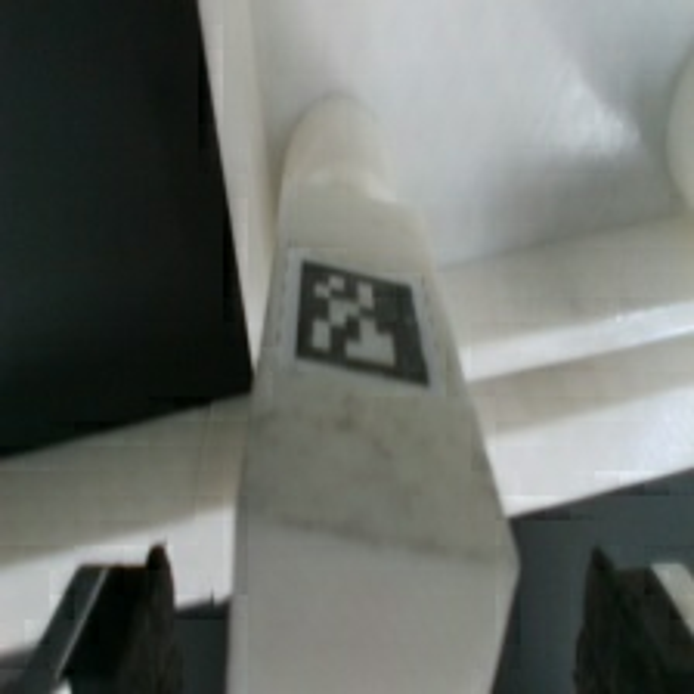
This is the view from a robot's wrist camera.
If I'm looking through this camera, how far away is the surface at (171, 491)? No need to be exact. About 0.15 m.
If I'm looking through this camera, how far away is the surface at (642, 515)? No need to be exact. About 0.21 m.
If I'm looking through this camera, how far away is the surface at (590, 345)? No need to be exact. About 0.15 m.
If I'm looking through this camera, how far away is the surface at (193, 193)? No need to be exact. About 0.15 m.
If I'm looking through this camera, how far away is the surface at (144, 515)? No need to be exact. About 0.15 m.
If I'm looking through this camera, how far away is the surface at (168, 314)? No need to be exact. About 0.16 m.
